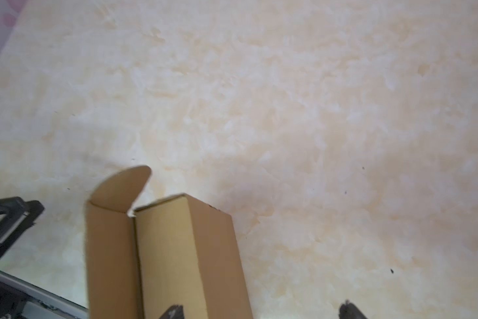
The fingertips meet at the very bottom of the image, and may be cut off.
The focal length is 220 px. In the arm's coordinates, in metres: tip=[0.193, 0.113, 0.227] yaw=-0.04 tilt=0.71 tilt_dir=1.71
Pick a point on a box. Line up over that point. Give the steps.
Box: at (164, 256)
Spot straight below the gripper: (285, 268)
Gap right in the image ≈ -0.093 m
Gap up in the image ≈ 0.019 m
Image right, in the arm's axes = (cos(yaw), sin(yaw)) = (cos(-0.04), sin(-0.04)) = (0.999, -0.040)
Image up, in the arm's axes = (-sin(yaw), cos(yaw)) = (0.040, 0.999)
Move = gap right · image right + gap up · image up = -0.093 · (0.999, -0.040) + 0.019 · (0.040, 0.999) = (-0.092, 0.023) m
New position = tip + move = (0.193, 0.113) + (-0.092, 0.023) = (0.101, 0.136) m
Distance to move = √((-0.092)² + 0.023²) = 0.095 m
Lined up already (within 0.02 m)? 0.095 ≥ 0.02, so no
